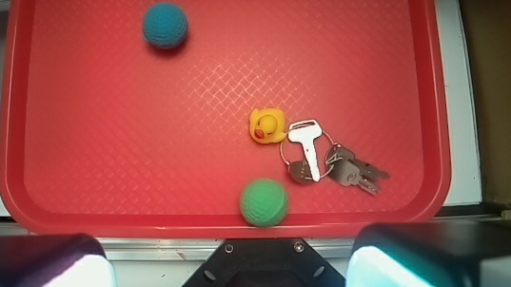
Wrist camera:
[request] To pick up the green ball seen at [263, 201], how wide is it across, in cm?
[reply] 4.0 cm
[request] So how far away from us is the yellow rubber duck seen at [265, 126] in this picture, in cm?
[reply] 26.8 cm
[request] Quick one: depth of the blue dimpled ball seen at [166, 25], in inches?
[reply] 10.8 in
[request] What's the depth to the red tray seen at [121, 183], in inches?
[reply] 11.6 in
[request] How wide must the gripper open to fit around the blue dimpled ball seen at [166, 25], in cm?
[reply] 4.0 cm
